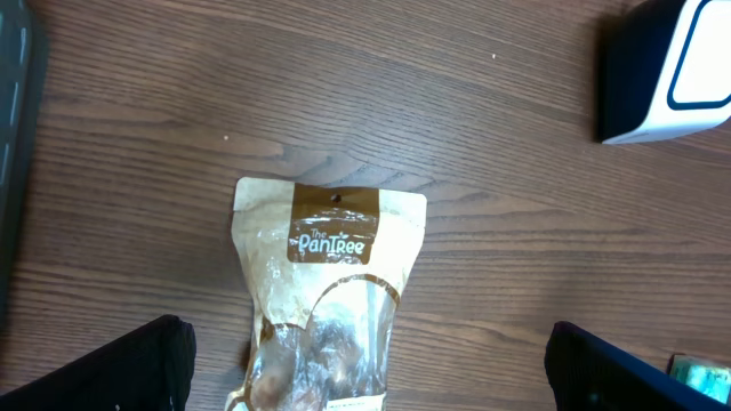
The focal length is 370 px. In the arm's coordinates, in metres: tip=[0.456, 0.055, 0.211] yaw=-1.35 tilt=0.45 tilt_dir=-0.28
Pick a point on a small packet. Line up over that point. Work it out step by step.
Small packet: at (328, 241)
Going straight down, the gripper lands at: (307, 234)
Offset right in the picture ≈ 0.017 m
Offset up in the picture ≈ -0.006 m
Picture right, in the arm's axes = (cos(yaw), sin(yaw)) = (cos(-1.35), sin(-1.35)) = (0.219, -0.976)
Picture up, in the arm's axes = (-sin(yaw), cos(yaw)) = (0.976, 0.219)
Move = offset right × picture right + offset up × picture up = 0.017 × (0.219, -0.976) + (-0.006) × (0.976, 0.219) = (-0.002, -0.018) m
Target = tip + move = (0.456, 0.055) + (-0.002, -0.018) = (0.454, 0.037) m
Distance to move = √((-0.002)² + (-0.018)²) = 0.018 m
Lined up before the move (within 0.02 m)? 0.018 < 0.02, so yes
